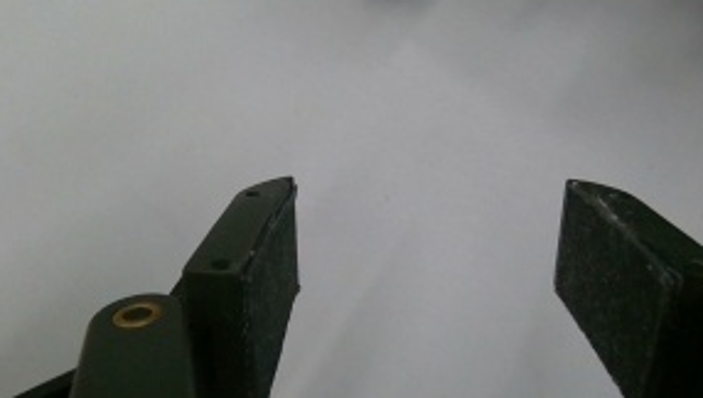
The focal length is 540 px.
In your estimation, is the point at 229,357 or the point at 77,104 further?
the point at 77,104

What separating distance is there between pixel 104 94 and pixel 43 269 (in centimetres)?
6.7

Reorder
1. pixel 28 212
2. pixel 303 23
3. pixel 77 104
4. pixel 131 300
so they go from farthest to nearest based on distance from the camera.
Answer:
1. pixel 303 23
2. pixel 77 104
3. pixel 28 212
4. pixel 131 300

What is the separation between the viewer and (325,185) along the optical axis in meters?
0.188

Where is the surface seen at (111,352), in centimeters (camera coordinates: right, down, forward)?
(-2.8, 1.8, 6.3)

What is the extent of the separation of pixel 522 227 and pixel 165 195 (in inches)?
4.86

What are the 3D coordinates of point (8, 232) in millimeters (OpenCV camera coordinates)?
(-106, 10, 170)

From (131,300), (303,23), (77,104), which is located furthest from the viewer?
(303,23)

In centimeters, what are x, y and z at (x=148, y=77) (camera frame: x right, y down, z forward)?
(-7.5, -4.5, 20.2)

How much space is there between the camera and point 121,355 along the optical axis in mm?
62

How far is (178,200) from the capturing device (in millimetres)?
180

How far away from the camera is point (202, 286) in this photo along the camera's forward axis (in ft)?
0.235

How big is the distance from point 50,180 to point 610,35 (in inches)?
9.19

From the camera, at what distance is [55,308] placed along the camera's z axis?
0.160 m

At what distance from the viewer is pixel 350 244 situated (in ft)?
0.586

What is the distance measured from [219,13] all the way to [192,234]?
0.322 feet

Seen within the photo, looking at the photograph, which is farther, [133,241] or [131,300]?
[133,241]

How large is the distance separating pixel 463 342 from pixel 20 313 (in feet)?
0.435

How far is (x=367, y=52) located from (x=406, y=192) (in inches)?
2.58

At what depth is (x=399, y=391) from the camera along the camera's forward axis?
0.519 feet

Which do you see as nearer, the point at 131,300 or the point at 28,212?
the point at 131,300

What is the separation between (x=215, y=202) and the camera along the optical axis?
0.181 metres

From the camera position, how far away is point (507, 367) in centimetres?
16.5
